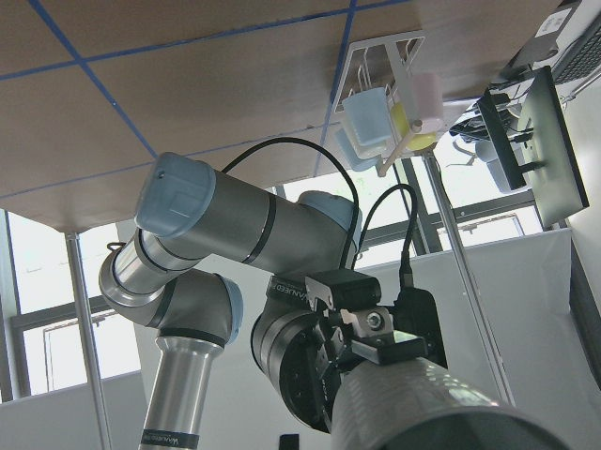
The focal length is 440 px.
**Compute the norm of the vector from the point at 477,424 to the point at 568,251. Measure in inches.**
Just about 121.0 in.

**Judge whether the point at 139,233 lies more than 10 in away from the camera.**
yes

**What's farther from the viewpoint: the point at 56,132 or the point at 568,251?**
The point at 568,251 lies farther out.

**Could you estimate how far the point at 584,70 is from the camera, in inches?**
The depth is 52.3 in.

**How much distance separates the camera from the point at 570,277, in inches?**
Looks like 107.1 in.

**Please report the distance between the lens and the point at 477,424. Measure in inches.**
Looks like 5.2 in.

